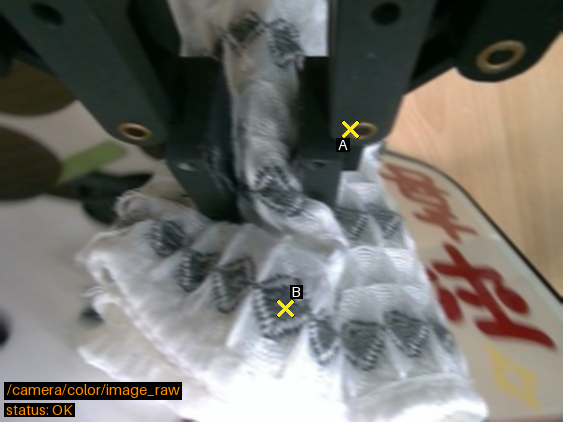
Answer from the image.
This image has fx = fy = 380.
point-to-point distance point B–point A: 3.5 cm
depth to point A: 6.8 cm
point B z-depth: 7.2 cm
